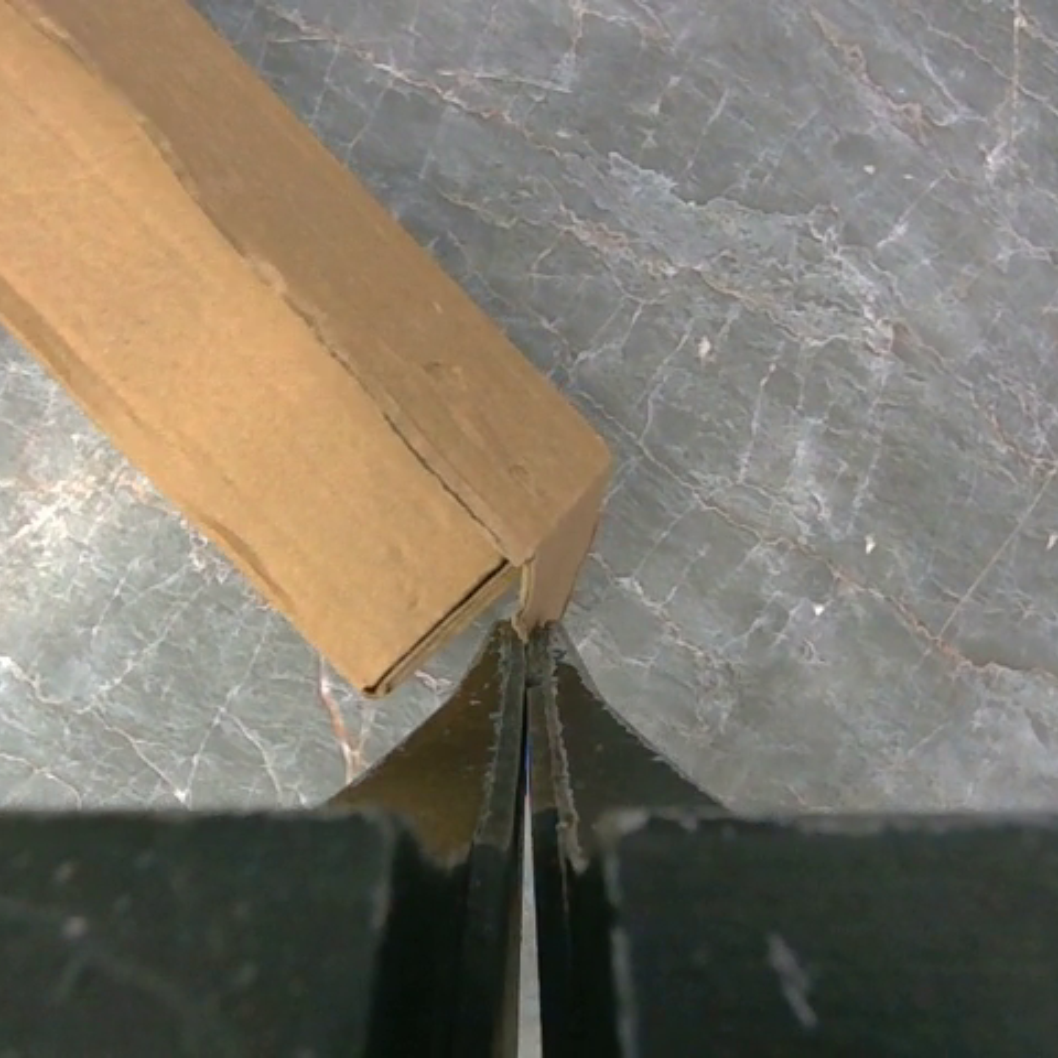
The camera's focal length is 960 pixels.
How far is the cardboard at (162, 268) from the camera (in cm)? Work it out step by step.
Actual size ≈ 6.1 cm
Edges: (56, 373), (306, 128)
Size in pixels = √((306 − 56)² + (373 − 128)²) = 350 px
Distance = focal length × actual size / size in pixels = 960 × 6.1 / 350 = 16.7 cm
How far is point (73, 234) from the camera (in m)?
0.158
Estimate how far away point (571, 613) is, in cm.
25.9
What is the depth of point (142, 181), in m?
0.157
